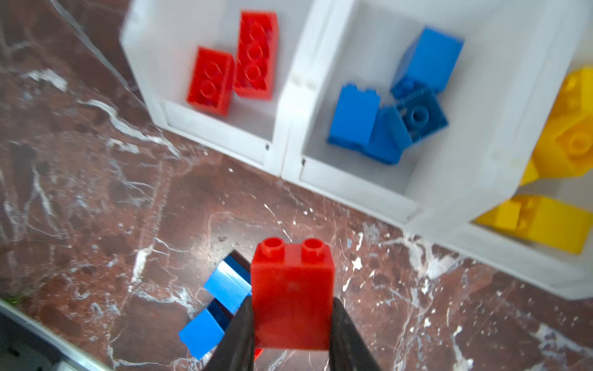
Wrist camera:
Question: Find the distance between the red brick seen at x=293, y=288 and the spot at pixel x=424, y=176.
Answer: 151mm

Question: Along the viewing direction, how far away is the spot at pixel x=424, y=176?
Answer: 173mm

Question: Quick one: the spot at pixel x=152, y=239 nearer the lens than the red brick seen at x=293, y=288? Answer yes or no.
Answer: no

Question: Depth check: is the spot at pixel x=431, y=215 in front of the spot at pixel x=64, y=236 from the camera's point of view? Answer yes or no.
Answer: yes

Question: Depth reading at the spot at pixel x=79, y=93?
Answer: 224mm

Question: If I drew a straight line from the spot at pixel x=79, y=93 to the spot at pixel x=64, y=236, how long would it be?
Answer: 146mm

